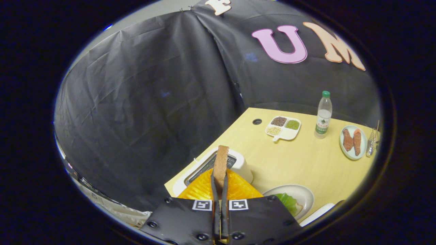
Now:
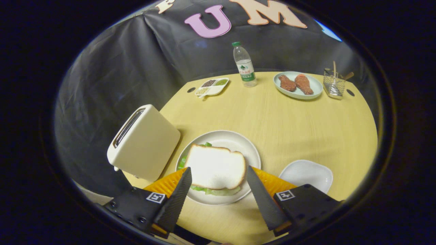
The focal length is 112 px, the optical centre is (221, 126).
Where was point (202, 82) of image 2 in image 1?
[270, 116]
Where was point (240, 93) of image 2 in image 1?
[311, 144]
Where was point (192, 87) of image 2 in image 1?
[257, 118]
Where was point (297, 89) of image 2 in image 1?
[352, 148]
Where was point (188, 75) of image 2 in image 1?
[251, 100]
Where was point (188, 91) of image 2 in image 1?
[253, 122]
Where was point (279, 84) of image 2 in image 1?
[342, 141]
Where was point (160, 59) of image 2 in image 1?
[223, 74]
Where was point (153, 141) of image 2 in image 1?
hidden
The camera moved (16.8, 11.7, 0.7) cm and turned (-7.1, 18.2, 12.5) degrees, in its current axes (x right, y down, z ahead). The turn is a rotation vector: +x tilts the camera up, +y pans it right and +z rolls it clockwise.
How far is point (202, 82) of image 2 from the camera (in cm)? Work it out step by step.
In image 1: (270, 116)
Lens distortion: too large to triangulate
Depth by eye ≈ 64.2 cm
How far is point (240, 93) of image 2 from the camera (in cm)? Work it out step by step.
In image 1: (311, 144)
Lens distortion: too large to triangulate
Depth by eye ≈ 42.6 cm
